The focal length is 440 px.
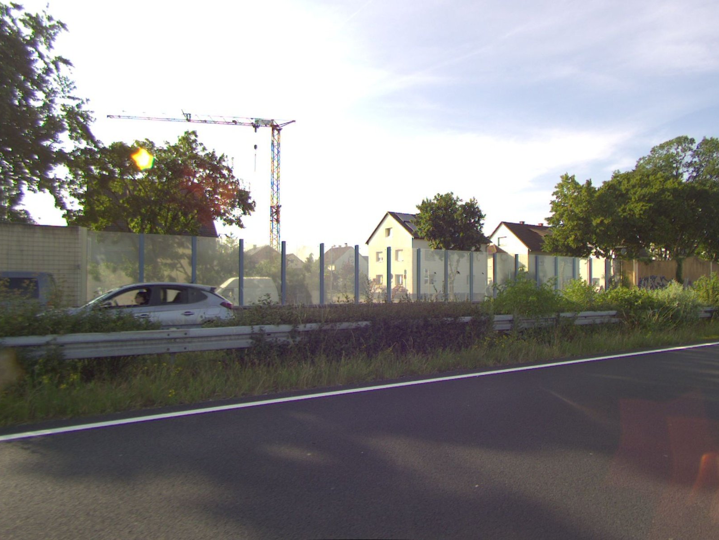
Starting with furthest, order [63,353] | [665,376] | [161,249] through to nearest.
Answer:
[161,249]
[665,376]
[63,353]

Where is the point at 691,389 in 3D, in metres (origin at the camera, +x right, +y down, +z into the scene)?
(4.50, 1.55, 5.93)

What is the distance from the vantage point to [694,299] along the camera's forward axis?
43.6 feet

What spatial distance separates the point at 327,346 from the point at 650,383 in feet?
15.6

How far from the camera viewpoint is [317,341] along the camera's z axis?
7.04m

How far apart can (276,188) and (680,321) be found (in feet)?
140

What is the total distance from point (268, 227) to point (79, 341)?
44185mm

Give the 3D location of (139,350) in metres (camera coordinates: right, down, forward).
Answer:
(-2.94, 1.03, 5.95)

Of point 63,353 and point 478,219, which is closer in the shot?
point 63,353

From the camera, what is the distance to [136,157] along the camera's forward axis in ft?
59.4

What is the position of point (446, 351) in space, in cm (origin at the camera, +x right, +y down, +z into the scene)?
(152, 136, 765)

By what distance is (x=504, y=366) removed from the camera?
7.15 m

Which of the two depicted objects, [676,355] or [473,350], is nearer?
[473,350]

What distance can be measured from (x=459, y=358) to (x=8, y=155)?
19966 mm

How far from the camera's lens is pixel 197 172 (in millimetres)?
19759

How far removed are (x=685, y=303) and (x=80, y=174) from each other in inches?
927

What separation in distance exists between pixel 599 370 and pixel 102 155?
66.5 ft

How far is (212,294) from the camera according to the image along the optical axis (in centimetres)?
975

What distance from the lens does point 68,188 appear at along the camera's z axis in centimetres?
1986

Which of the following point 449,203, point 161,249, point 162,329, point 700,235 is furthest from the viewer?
point 700,235

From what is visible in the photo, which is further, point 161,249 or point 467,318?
point 161,249

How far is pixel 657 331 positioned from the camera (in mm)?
10709

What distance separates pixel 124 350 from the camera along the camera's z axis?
5.84m
